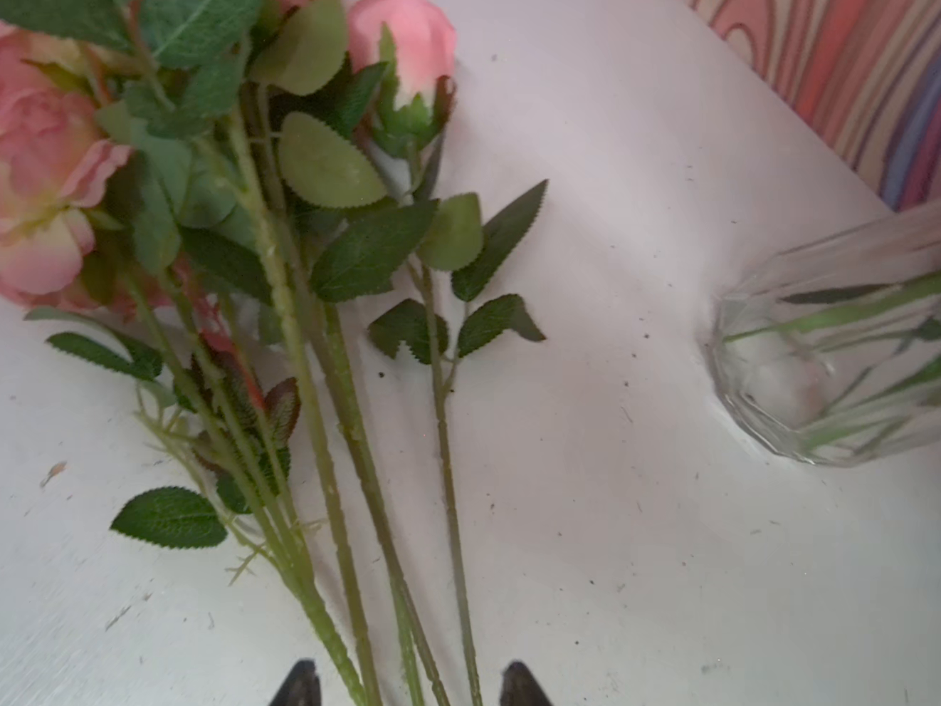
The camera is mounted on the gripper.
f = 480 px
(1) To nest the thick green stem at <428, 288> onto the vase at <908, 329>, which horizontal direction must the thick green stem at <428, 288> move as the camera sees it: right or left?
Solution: Right.
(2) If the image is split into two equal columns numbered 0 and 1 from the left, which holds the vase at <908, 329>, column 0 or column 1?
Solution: Column 1.
